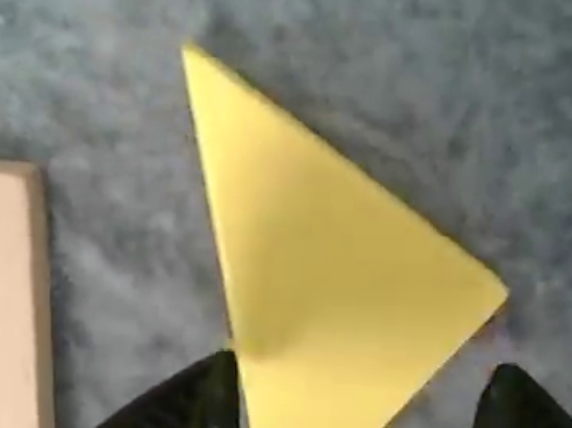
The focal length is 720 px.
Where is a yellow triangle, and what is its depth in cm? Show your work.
Location: (352, 301)
Endpoints: (226, 292), (461, 249)
Apparent size = sqrt((461 - 226)^2 + (292 - 249)^2) = 239 px
Physical size: about 4.1 cm
Distance = focal length * physical size / apparent size = 720 * 4.1 / 239 = 12.4 cm
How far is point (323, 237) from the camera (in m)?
0.121
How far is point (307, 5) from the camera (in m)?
0.115
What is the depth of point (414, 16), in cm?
11.5
